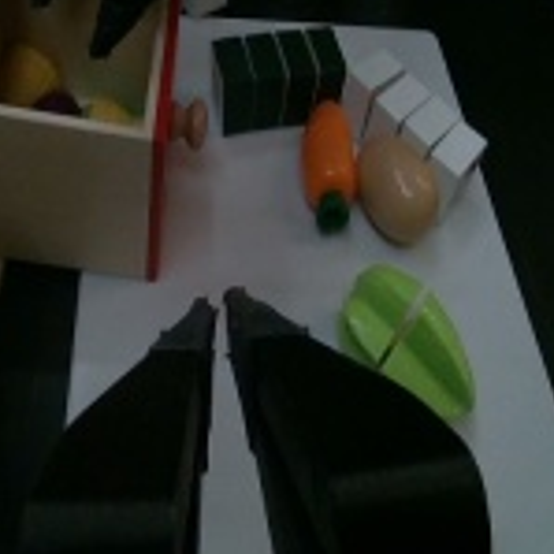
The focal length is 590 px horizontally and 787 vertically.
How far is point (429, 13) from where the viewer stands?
473mm

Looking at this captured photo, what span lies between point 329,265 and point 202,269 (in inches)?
2.87

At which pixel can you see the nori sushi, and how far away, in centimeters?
[280,76], 36.0 centimeters

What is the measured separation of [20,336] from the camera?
11.49 inches

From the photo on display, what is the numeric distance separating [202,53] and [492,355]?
24.3cm

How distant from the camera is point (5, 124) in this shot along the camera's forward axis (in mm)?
244

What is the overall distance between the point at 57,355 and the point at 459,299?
0.224 m

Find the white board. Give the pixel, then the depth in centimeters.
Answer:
(533, 496), 30.5 centimeters

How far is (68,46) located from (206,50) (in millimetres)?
109

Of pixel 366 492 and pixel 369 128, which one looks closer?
pixel 366 492

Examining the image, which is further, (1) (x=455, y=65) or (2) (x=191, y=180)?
(1) (x=455, y=65)

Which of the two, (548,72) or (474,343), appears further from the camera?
(548,72)

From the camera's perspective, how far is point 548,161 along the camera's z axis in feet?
1.351

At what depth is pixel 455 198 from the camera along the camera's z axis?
0.364m

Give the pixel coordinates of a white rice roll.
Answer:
(422,113)

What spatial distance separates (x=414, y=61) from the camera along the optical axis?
443mm

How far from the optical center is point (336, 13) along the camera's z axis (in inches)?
17.99

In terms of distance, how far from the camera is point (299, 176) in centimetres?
37.0

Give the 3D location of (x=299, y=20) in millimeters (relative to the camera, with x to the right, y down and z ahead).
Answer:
(17, -149, 448)

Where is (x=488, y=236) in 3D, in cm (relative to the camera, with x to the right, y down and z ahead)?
(12.8, -1.9, 37.1)
